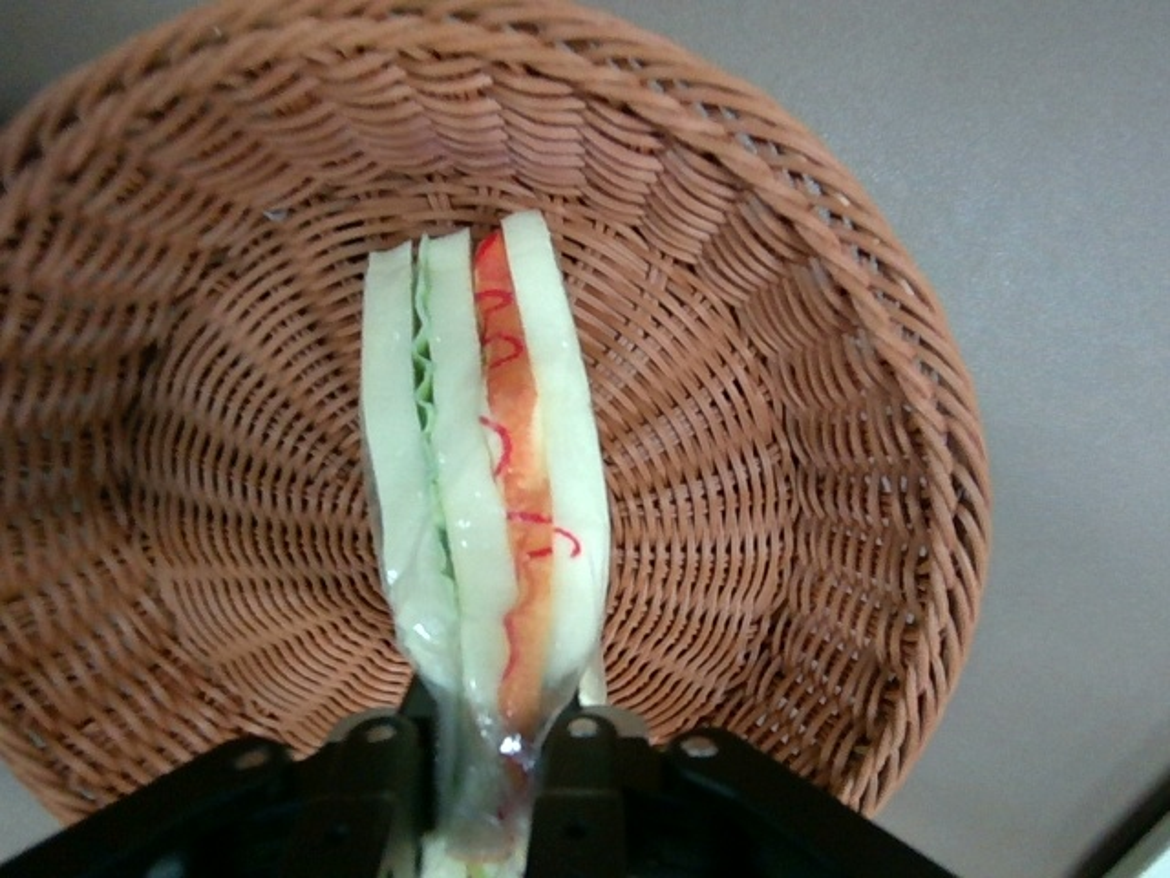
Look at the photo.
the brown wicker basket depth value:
21.9 centimetres.
